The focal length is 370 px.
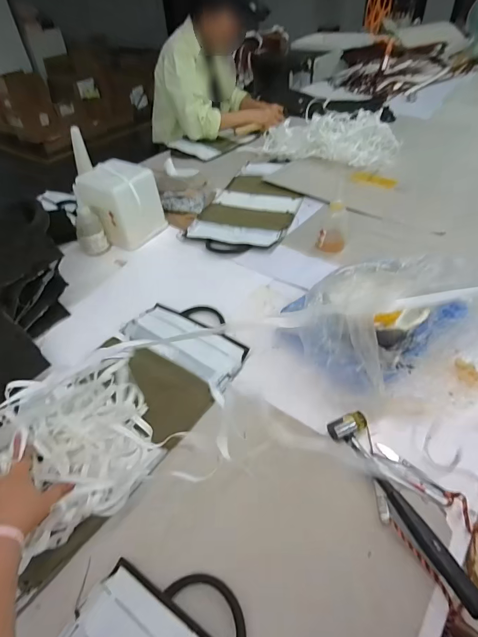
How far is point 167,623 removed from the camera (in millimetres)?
379

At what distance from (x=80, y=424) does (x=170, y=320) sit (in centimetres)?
25.0

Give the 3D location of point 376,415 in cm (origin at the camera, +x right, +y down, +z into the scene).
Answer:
(20.0, 14.1, 53.7)

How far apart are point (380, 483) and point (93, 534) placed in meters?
0.36

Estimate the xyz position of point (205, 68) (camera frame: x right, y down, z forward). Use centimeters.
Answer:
(-13.3, -98.9, 145.8)

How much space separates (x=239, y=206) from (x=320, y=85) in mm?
1413

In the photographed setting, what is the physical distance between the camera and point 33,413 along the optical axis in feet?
1.71

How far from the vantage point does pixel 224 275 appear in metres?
0.81

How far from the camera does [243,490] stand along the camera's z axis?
440 millimetres

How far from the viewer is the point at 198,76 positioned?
141.6 cm

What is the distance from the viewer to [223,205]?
106.2cm

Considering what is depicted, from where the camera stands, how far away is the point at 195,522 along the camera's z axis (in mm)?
438

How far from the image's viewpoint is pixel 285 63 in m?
1.97

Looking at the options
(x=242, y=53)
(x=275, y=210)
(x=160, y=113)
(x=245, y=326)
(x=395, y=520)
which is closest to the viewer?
(x=395, y=520)

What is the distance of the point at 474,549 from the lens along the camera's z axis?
41.2cm

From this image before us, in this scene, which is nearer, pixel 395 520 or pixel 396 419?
pixel 395 520

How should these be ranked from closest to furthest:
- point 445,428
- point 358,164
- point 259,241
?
point 445,428 → point 259,241 → point 358,164

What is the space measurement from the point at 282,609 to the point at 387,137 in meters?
1.43

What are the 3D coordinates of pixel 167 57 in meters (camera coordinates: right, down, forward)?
(-0.265, -0.968, 1.363)

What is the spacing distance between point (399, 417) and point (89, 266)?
735mm

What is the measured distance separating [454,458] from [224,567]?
1.075ft

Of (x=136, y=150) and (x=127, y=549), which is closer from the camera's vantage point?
(x=127, y=549)

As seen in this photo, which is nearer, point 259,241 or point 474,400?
point 474,400
